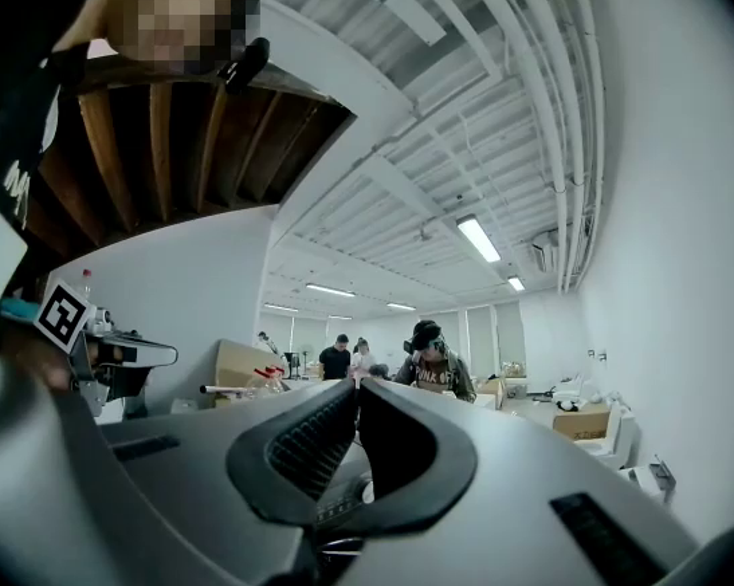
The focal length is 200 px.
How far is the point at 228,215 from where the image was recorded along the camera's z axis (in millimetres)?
1514

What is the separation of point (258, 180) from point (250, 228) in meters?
0.476

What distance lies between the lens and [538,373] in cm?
347.1

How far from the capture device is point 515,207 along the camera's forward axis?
1899 mm

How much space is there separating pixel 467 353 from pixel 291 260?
14.923 ft

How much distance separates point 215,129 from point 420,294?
191.25 inches

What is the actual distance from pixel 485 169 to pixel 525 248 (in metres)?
1.995

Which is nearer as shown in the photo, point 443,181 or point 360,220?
point 443,181

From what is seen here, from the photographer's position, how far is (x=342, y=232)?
2.646 meters

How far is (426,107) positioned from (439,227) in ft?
4.323

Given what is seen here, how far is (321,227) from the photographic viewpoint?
8.251 ft

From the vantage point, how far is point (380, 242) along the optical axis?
2.865 meters

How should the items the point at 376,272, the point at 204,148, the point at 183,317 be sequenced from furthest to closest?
1. the point at 376,272
2. the point at 183,317
3. the point at 204,148

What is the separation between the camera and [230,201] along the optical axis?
4.589ft

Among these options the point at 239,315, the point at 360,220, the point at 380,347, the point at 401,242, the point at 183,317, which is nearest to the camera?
the point at 183,317

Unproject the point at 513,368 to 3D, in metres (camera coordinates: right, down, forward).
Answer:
(3.364, 1.763, 3.936)

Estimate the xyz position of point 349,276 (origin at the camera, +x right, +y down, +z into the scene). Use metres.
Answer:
(-0.365, -0.338, 4.191)

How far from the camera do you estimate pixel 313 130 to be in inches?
44.84

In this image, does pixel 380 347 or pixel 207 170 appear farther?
pixel 380 347

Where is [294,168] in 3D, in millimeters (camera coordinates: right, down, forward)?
(-615, -1056, 1476)

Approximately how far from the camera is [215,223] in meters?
1.427

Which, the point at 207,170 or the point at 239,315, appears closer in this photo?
the point at 207,170

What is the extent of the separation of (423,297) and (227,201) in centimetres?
468.0
